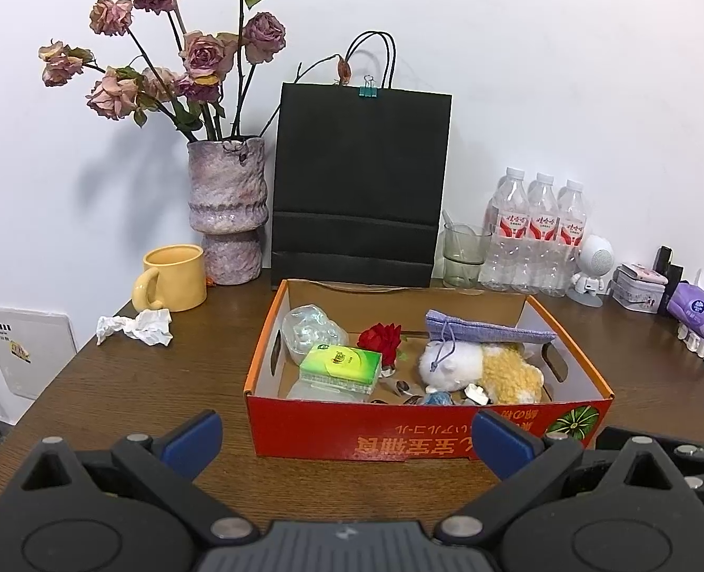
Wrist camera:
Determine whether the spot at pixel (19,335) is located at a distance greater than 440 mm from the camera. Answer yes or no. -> yes
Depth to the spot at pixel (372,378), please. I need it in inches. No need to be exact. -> I'd say 13 in.
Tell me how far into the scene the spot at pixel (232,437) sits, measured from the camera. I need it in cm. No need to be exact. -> Maybe 33 cm.
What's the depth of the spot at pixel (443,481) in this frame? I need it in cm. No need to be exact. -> I'd estimate 30 cm.
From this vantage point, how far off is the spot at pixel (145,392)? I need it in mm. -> Roughly 375 mm from the viewpoint.
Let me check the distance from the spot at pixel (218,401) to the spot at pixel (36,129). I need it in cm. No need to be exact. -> Best guess: 79 cm.
